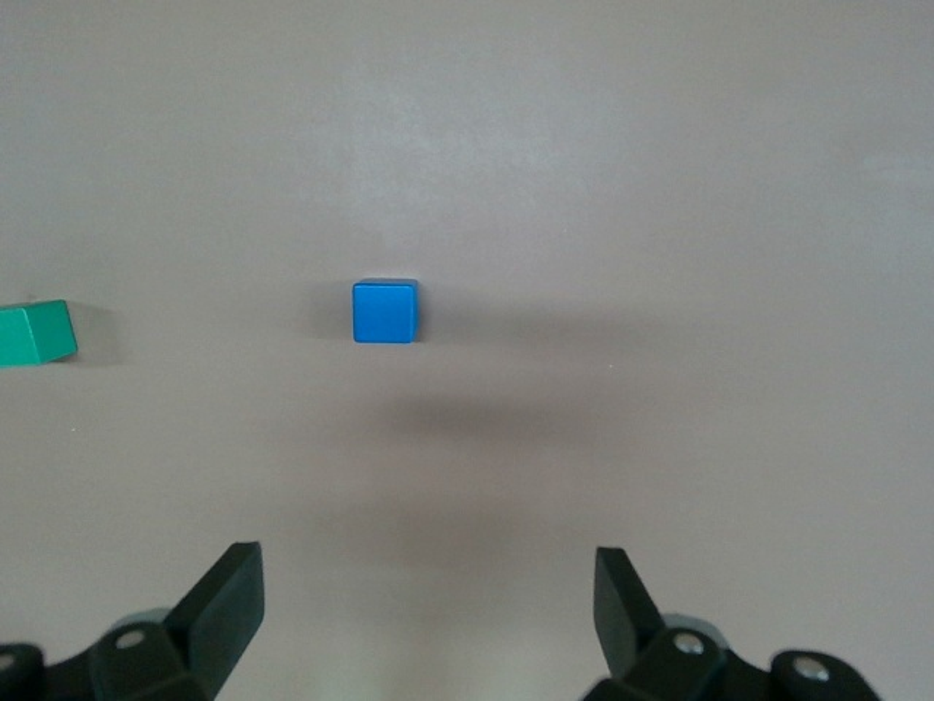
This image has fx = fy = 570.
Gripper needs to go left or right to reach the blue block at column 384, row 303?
left

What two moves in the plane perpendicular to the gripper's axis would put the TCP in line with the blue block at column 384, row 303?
left by 0.057 m, up by 0.065 m

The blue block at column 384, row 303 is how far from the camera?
0.468 m

